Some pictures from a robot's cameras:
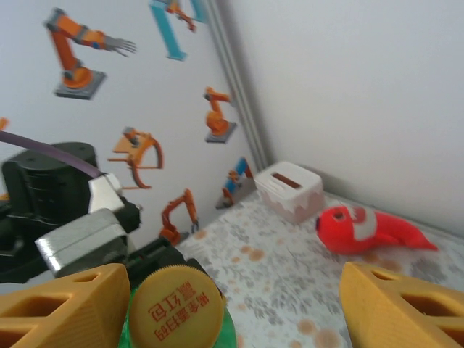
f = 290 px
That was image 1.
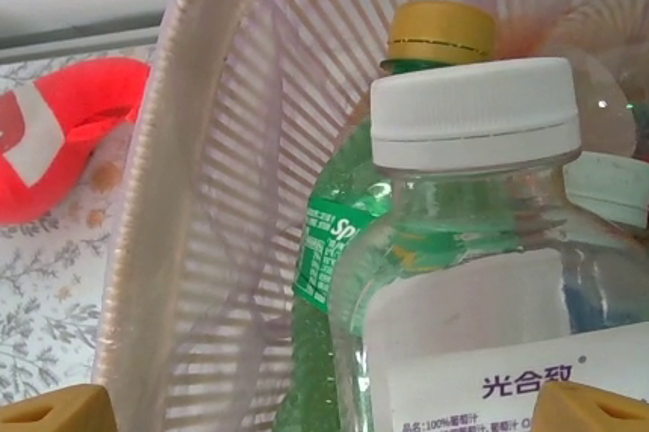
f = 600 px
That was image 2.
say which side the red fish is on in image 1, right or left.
Right.
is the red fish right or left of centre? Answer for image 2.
Left.
